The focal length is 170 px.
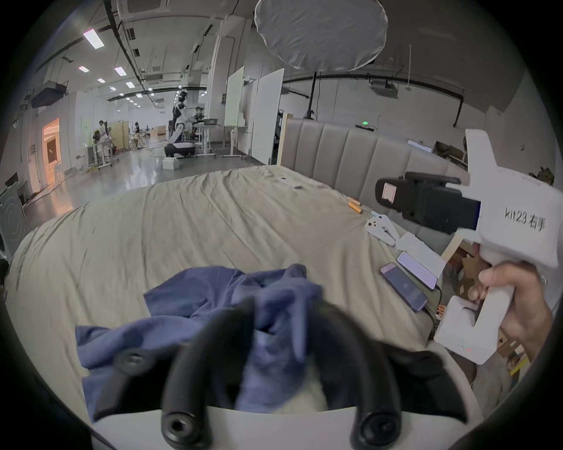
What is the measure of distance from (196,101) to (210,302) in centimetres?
735.0

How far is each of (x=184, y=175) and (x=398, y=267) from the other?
2.75 m

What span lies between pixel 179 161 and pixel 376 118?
23.240 ft

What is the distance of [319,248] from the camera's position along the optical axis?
17.49 inches

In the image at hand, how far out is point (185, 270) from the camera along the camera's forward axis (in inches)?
12.07

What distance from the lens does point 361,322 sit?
26.8 centimetres

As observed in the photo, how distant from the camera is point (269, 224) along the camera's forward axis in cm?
51.1

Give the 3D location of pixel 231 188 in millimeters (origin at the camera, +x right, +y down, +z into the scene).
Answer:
(-223, -168, 715)

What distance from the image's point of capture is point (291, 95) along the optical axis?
7005mm

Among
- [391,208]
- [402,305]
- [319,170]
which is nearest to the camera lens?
[391,208]

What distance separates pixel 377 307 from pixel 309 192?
0.60m

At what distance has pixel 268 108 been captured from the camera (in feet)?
7.87

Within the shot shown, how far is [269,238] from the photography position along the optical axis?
0.45 metres

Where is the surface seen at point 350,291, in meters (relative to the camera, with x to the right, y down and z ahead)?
(0.153, 0.145, 0.333)

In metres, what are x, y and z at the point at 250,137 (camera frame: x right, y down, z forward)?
(-0.668, -1.887, 3.205)

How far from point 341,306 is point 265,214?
0.38m

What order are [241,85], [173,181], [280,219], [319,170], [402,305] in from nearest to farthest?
1. [402,305]
2. [280,219]
3. [173,181]
4. [319,170]
5. [241,85]

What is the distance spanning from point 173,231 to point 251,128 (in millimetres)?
3407

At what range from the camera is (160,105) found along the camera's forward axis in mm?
3942

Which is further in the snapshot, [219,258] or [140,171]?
[140,171]

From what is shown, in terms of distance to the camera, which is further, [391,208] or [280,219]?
[280,219]

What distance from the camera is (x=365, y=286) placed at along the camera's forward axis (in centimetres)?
34.7

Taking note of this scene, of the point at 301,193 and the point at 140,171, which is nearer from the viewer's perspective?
the point at 301,193
